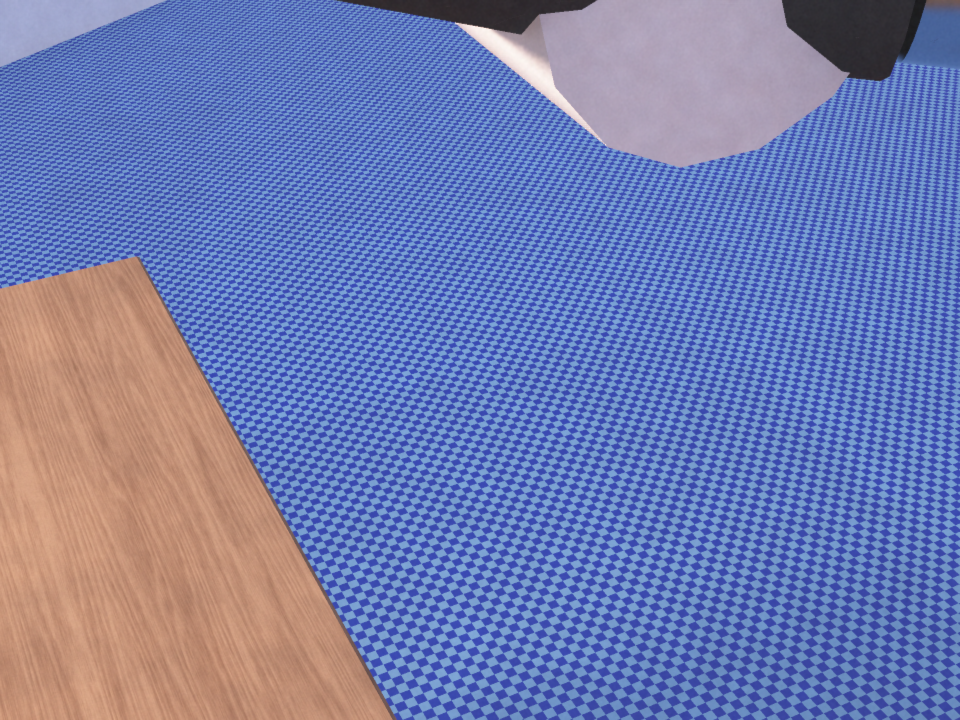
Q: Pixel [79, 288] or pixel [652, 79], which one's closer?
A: Pixel [652, 79]
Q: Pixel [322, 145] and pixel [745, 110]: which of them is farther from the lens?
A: Pixel [322, 145]
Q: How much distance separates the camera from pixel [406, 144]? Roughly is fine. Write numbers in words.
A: Three thousand twenty-eight millimetres
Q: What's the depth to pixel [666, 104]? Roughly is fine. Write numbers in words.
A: Two hundred ninety-two millimetres
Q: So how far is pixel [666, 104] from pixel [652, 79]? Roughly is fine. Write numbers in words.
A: Eight millimetres
